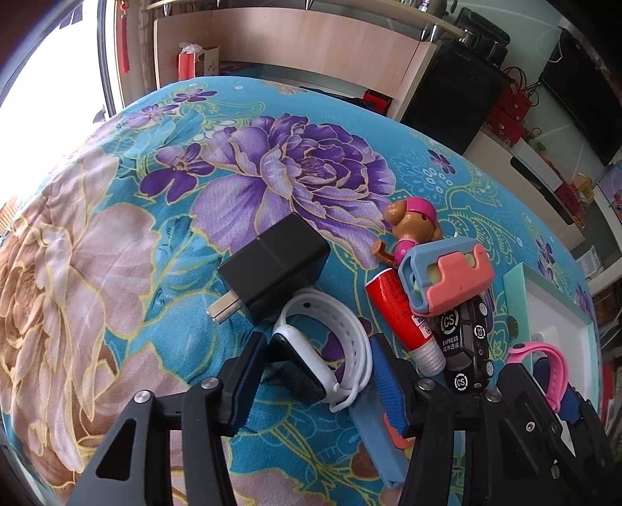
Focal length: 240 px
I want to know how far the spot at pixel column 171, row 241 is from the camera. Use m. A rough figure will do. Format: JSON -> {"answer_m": 0.14}
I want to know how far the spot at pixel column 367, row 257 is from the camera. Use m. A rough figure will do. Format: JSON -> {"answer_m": 0.17}
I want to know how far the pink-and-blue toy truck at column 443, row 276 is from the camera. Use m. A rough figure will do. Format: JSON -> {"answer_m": 0.12}
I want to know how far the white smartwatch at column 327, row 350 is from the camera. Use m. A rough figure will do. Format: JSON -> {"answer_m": 0.13}
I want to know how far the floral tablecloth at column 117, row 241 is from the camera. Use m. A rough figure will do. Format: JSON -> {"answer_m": 0.13}
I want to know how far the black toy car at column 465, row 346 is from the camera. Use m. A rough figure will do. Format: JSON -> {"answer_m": 0.12}
